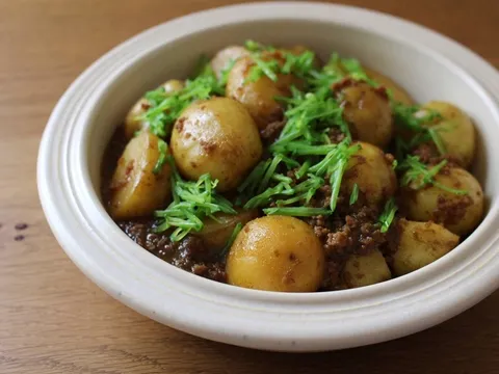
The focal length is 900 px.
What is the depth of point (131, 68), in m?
0.46
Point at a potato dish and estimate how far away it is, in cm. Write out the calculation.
Pixel: (292, 171)
Opposite edges: (105, 162), (479, 184)
Apparent size = √((479 − 105)² + (184 − 162)²) = 375 px
Physical size ≈ 16.7 cm
Depth = focal length × physical size / apparent size = 900 × 16.7 / 375 = 40.1 cm
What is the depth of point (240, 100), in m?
0.42
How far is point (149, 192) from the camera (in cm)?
40.2
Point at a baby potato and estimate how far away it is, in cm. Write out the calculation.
Pixel: (277, 256)
Opposite edges: (228, 256), (323, 257)
Apparent size = √((323 − 228)² + (257 − 256)²) = 95 px
Physical size ≈ 3.9 cm
Depth = focal length × physical size / apparent size = 900 × 3.9 / 95 = 36.9 cm
